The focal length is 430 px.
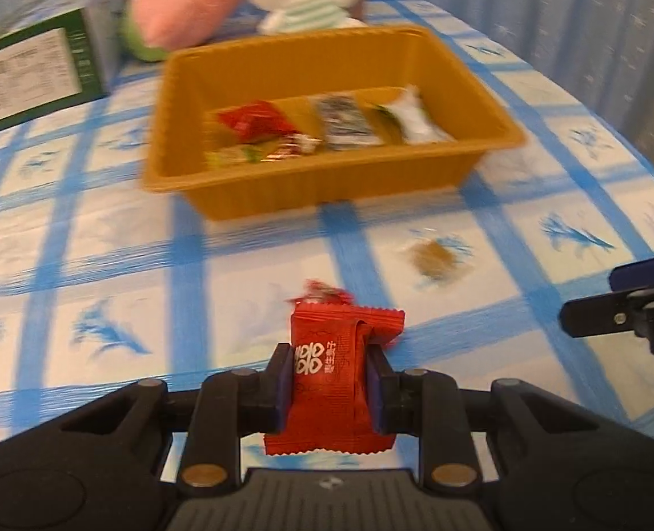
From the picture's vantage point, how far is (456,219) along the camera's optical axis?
315 mm

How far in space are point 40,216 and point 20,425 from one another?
0.20 m

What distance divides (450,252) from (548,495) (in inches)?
9.71

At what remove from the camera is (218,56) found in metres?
0.37

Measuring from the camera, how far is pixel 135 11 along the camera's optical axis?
460mm

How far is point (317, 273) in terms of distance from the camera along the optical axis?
28.7 centimetres

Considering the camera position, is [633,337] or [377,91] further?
[377,91]

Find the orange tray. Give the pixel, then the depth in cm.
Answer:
(336, 192), 31.4 cm

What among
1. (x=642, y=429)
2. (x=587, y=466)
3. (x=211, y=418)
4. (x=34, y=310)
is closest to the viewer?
(x=587, y=466)

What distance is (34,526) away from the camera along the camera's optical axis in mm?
42

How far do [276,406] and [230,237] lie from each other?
0.23 metres

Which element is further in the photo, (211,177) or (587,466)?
(211,177)

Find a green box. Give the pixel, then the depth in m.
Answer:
(36, 75), 0.405 m

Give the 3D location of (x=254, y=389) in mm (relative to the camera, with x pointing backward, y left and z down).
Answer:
(-101, 18, 31)

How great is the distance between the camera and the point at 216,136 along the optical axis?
0.38m

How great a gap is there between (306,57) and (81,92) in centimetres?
29.6

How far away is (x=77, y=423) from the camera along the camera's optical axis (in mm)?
73

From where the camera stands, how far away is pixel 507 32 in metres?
0.72

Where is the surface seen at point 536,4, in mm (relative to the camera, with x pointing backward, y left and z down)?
(-648, -410, -507)

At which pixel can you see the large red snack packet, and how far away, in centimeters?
[336, 380], 14.0 centimeters
